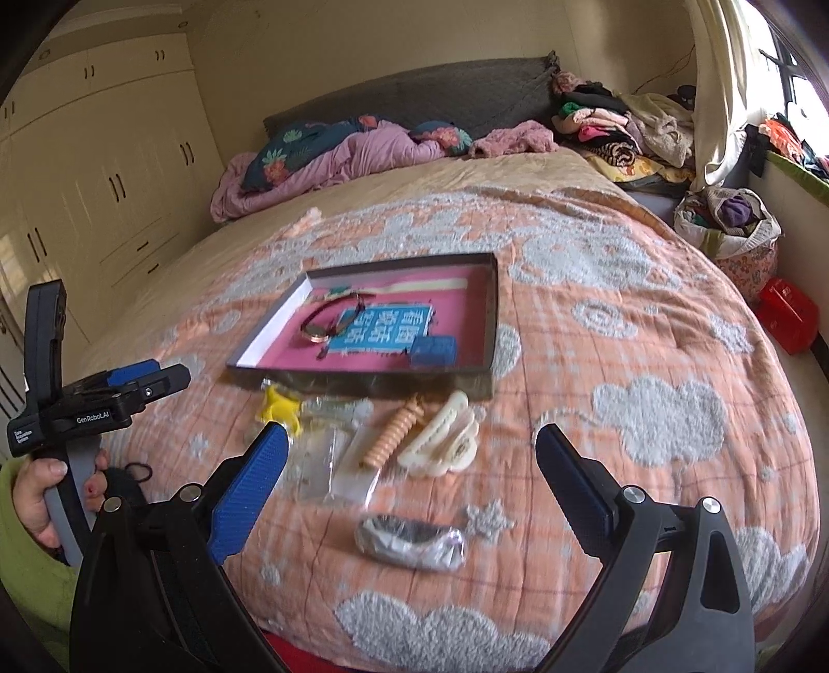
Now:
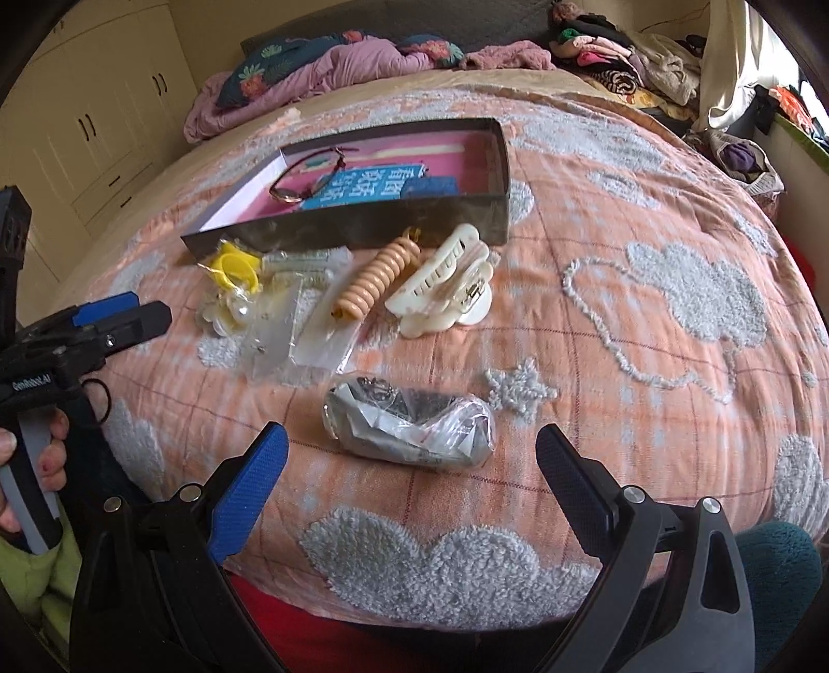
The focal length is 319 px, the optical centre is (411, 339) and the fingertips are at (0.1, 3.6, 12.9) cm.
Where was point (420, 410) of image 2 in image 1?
[418, 537]
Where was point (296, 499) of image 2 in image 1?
[334, 584]
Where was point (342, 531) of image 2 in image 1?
[365, 606]
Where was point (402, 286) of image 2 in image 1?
[408, 446]
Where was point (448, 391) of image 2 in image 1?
[439, 522]
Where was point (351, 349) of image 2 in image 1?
[373, 487]
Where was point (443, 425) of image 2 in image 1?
[432, 547]
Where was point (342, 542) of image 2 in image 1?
[365, 612]
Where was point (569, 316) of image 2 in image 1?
[532, 465]
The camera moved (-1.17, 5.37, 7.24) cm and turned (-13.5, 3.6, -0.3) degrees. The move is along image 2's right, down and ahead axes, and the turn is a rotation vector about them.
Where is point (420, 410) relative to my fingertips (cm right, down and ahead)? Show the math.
In image 1: (418, 537)
Lens distortion: too large to triangulate
Depth ≈ 12.9 cm
Right of the camera = (x - centre x) × depth / focal length = (420 - 411) × 12.9 / 319 = 0.4 cm
Down from the camera = (y - centre y) × depth / focal length = (410 - 339) × 12.9 / 319 = 2.9 cm
Offset = (right, down, depth) - fingertips = (0.4, 2.9, 12.9) - (0.1, 3.6, 12.9) = (0.3, -0.7, 0.0) cm
If I closed now, would that point be between the fingertips? yes
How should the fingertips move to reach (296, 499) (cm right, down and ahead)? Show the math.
In image 1: (334, 584)
Lens distortion: too large to triangulate
Depth ≈ 13.9 cm
Right of the camera ≈ -5.8 cm
Down from the camera ≈ 8.1 cm
Offset = (right, down, depth) - fingertips = (-5.8, 8.1, 13.9) - (0.1, 3.6, 12.9) = (-5.9, 4.5, 1.0) cm
If I closed now, would that point be between the fingertips? no
